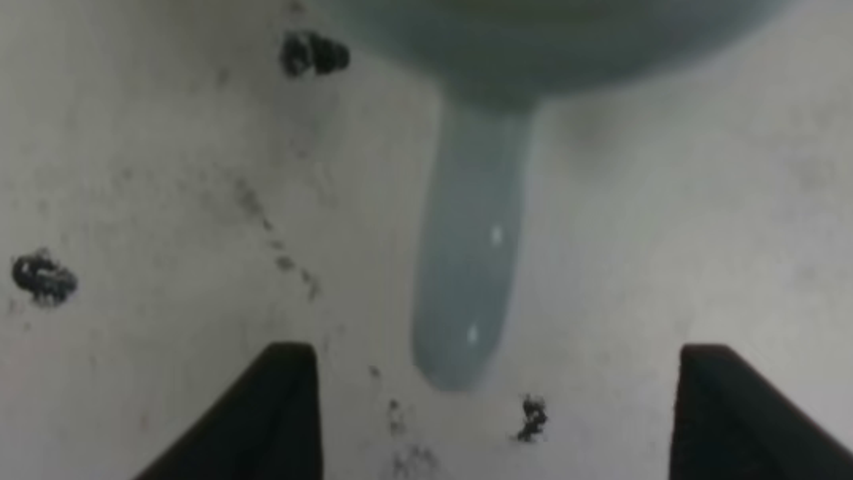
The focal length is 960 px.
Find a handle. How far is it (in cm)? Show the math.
Position in the image: (475, 196)
Edge pixels: (423, 237), (514, 251)
Size in the image = sqrt((514 - 423)**2 + (251 - 237)**2) = 92 px
Actual size ~ 1.6 cm
Depth = focal length * actual size / size in the image = 960 * 1.6 / 92 = 16.7 cm
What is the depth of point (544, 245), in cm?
16.9
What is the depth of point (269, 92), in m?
0.16
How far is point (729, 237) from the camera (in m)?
0.17
